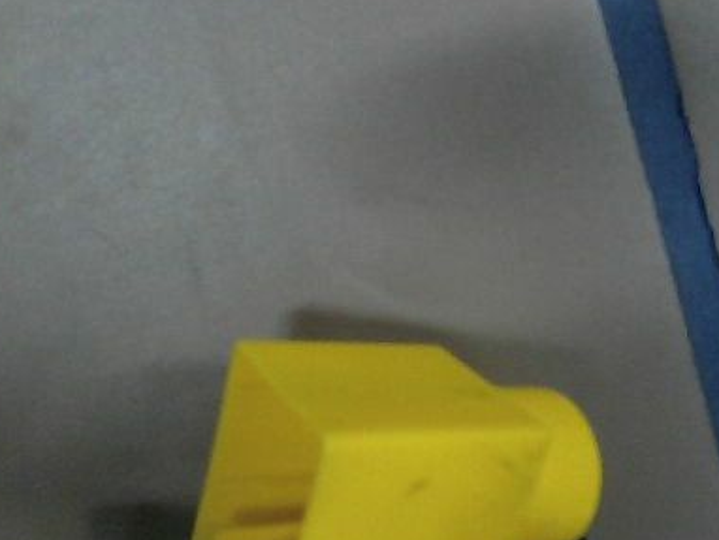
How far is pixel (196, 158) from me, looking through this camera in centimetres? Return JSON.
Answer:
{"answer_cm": 15.3}
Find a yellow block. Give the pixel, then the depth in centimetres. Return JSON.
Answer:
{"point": [383, 535], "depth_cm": 12.2}
